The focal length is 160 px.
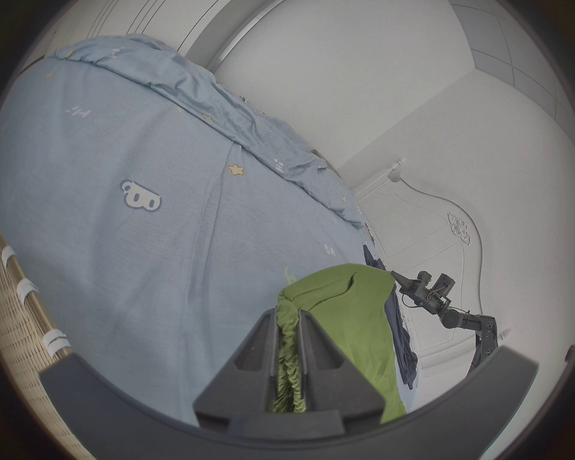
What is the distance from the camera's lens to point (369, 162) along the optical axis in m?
1.34

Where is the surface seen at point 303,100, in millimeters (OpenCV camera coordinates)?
(142, -1092, 1070)

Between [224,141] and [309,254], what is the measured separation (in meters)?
0.32

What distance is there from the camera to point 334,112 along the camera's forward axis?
3.826 feet

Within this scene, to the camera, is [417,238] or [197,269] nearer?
[197,269]

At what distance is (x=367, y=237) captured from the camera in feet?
2.96

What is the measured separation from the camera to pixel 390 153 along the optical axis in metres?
1.19

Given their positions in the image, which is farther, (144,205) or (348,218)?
(348,218)

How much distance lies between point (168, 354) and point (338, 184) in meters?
0.77

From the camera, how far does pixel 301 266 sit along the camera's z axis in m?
0.28

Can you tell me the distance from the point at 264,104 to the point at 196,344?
149.7 centimetres

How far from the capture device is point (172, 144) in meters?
0.20

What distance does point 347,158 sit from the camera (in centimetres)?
156.3

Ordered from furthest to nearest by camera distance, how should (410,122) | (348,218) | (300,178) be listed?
(410,122) → (348,218) → (300,178)

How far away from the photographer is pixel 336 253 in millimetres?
436

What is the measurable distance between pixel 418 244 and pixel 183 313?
114.6cm

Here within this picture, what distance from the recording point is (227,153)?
0.30 m

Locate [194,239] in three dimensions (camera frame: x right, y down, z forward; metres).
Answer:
(-0.104, 0.010, 0.160)

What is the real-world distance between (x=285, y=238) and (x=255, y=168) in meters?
0.19

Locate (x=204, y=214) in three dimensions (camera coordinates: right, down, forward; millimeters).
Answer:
(-105, -20, 187)

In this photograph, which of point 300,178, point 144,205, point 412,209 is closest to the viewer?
point 144,205

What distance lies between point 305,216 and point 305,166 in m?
0.21
